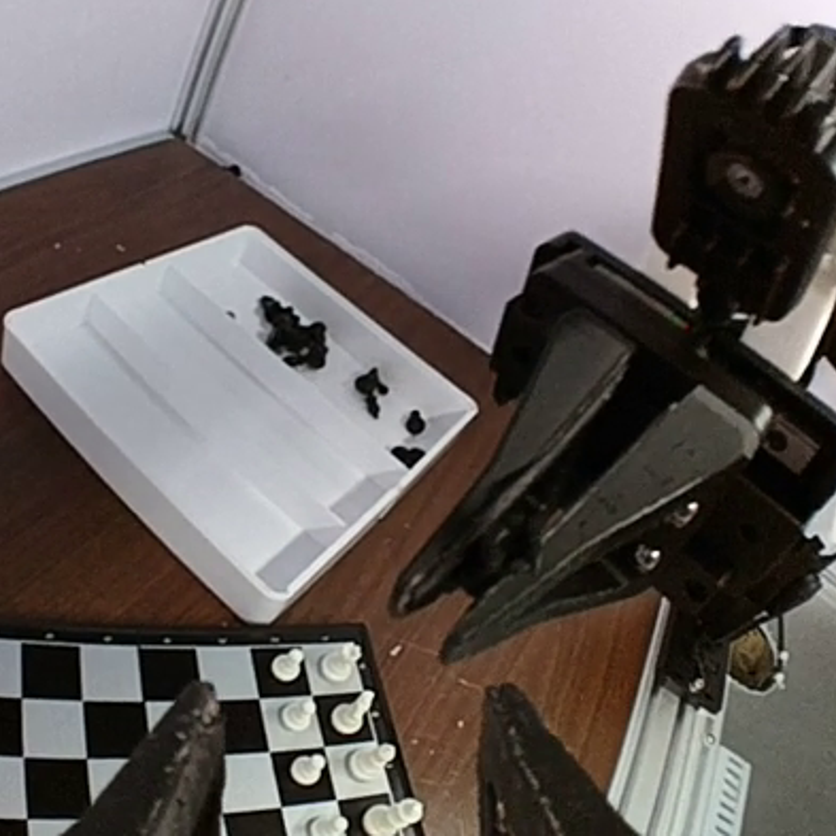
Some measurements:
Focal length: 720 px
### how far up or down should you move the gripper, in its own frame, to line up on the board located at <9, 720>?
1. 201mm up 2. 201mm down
2

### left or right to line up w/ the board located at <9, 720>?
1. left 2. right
1

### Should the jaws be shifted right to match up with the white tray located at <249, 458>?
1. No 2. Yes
1

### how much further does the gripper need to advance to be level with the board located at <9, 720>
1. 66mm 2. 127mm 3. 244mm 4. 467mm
2

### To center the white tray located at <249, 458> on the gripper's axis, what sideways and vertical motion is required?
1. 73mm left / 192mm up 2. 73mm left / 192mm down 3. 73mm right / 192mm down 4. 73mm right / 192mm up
2

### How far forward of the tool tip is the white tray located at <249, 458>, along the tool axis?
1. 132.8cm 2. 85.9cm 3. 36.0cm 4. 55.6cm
3

